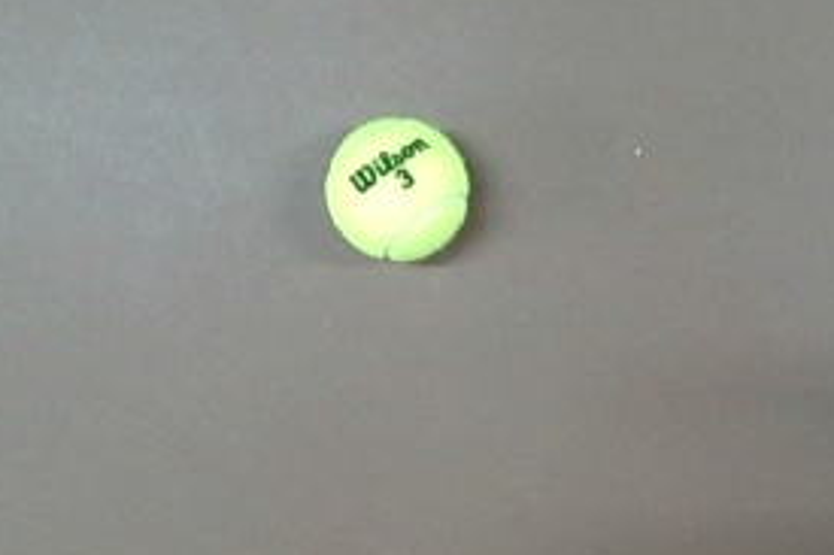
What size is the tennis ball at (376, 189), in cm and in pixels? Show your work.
Actual size ≈ 6.7 cm
Edge pixels: (326, 189), (468, 189)
Size in the image = 468 - 326 = 142 px
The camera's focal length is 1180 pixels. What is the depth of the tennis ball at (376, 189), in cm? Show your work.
Depth = focal length × actual size / size in the image = 1180 × 6.7 / 142 = 55.7 cm
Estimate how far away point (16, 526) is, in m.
0.633
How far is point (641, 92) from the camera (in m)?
0.600
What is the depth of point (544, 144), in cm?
60.3
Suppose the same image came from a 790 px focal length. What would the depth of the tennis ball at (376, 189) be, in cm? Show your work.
Depth = focal length × actual size / size in the image = 790 × 6.7 / 142 = 37.3 cm
